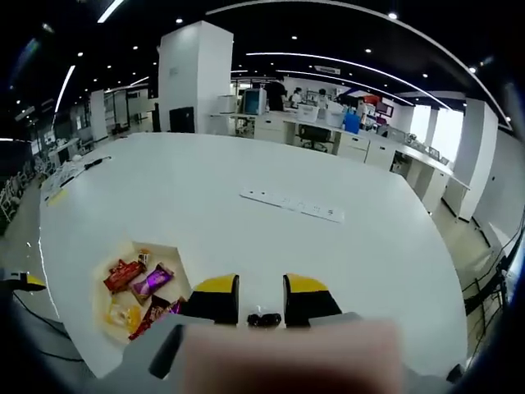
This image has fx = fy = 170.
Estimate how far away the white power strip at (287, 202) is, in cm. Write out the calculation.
Physical size ≈ 30.1 cm
Edge pixels: (242, 191), (344, 217)
Size in the image = sqrt((344 - 242)^2 + (217 - 191)^2) = 105 px
Distance from the camera = focal length * physical size / size in the image = 170 * 30.1 / 105 = 48.7 cm
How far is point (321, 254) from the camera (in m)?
0.33
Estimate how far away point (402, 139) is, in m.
2.40
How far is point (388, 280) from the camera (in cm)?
25.7
